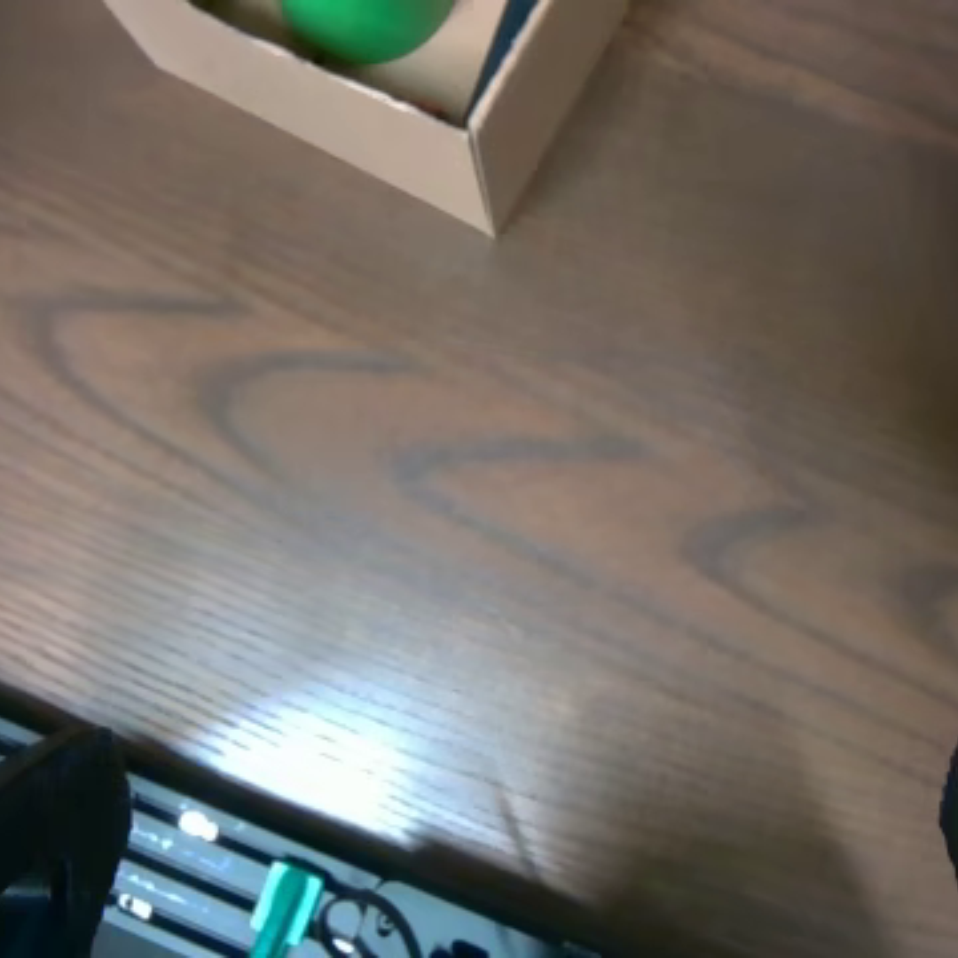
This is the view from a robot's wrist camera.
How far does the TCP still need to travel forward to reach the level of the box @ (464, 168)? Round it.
29 centimetres
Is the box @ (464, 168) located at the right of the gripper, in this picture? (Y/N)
N
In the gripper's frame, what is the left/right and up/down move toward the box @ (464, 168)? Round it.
left by 3 centimetres and up by 4 centimetres
